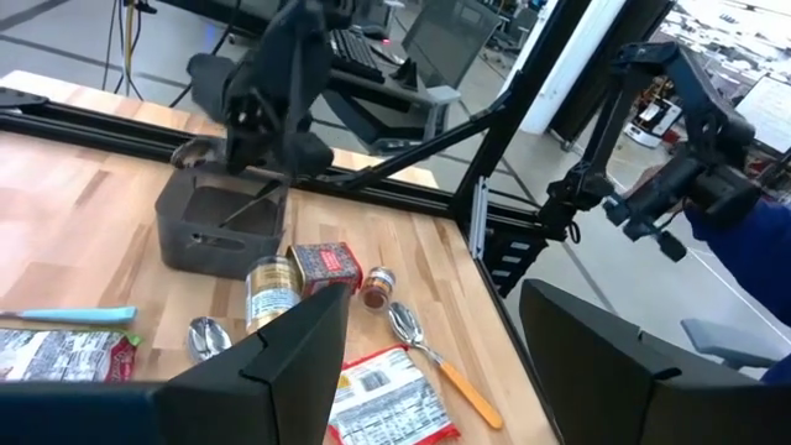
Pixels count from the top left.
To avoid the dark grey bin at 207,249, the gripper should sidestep right.
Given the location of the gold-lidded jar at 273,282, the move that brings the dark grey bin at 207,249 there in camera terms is 8.0 centimeters right, 3.5 centimeters down and 1.6 centimeters back.
